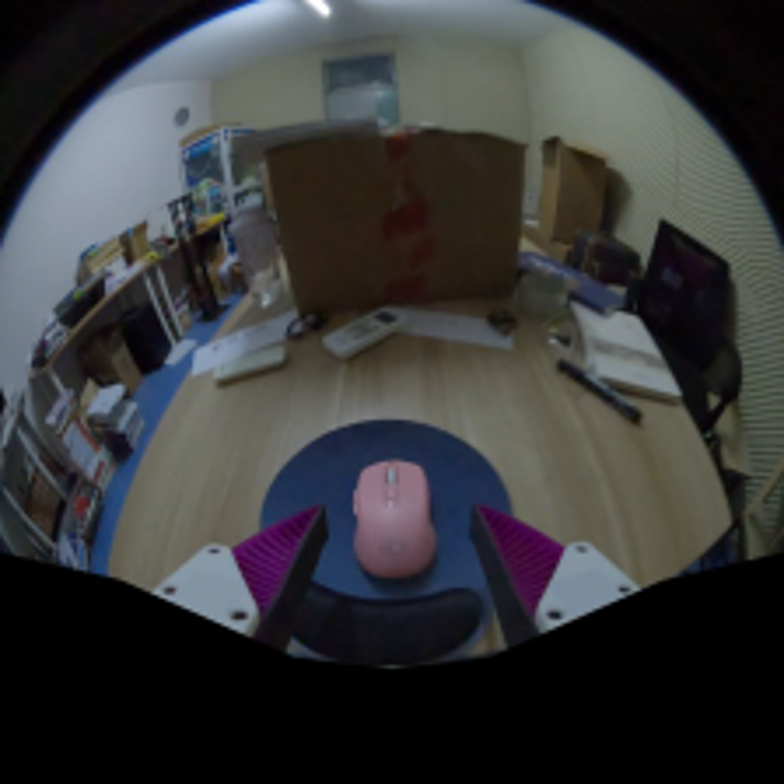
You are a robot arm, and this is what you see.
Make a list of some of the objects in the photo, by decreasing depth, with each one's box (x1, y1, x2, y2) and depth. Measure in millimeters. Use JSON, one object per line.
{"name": "cardboard box", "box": [522, 220, 570, 262], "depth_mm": 2046}
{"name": "cardboard box", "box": [539, 136, 606, 245], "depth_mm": 1396}
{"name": "white paper sheet", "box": [192, 312, 298, 374], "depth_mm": 497}
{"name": "white paper sheet", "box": [396, 308, 514, 350], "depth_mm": 485}
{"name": "white remote control", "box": [322, 308, 402, 360], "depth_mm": 460}
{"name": "white remote control", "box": [214, 343, 287, 385], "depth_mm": 427}
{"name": "cardboard box", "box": [266, 130, 525, 312], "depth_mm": 425}
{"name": "open notebook", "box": [570, 301, 682, 402], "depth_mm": 389}
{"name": "black pen", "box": [556, 360, 640, 424], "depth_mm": 367}
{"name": "dark blue mouse pad", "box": [262, 420, 511, 609], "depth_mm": 290}
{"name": "pink computer mouse", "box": [354, 458, 438, 578], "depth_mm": 201}

